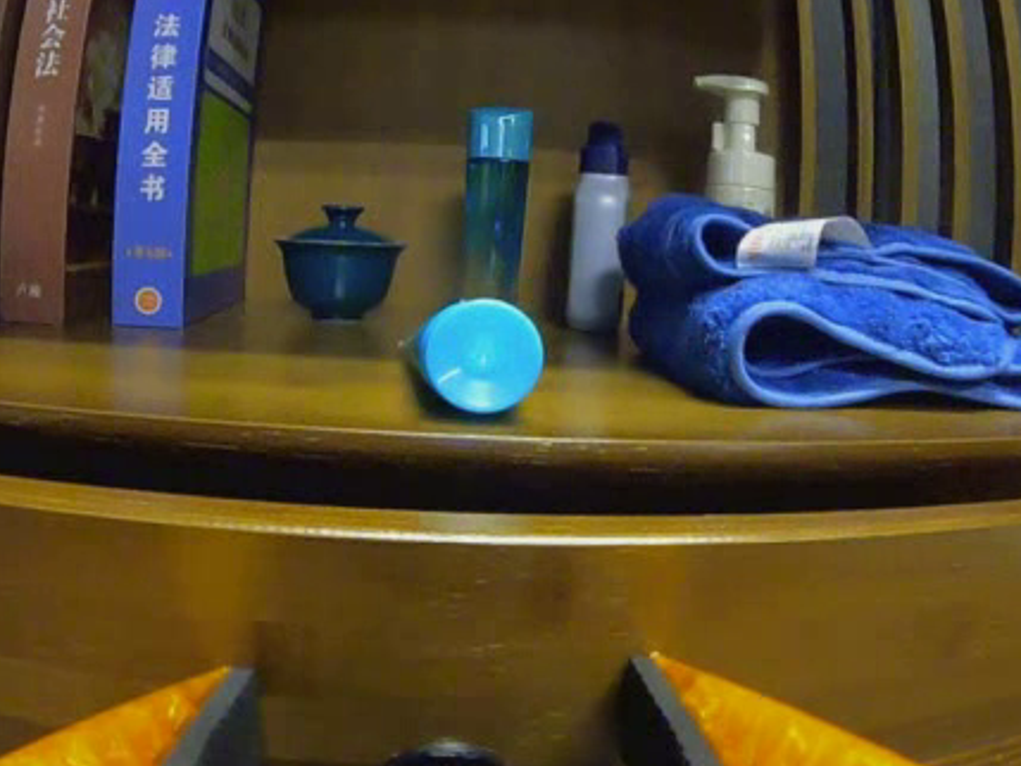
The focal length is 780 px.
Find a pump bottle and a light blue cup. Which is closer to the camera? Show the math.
Pump bottle: at (731, 146), depth ≈ 43.6 cm
Light blue cup: at (479, 355), depth ≈ 21.8 cm
Depths: 21.8 < 43.6
Closer: light blue cup
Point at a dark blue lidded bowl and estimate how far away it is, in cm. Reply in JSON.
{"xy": [339, 265], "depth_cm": 40.6}
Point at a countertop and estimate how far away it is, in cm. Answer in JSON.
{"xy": [229, 396], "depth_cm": 21.8}
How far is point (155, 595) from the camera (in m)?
0.137
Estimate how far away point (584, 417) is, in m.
0.220
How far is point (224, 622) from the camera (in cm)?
13.8
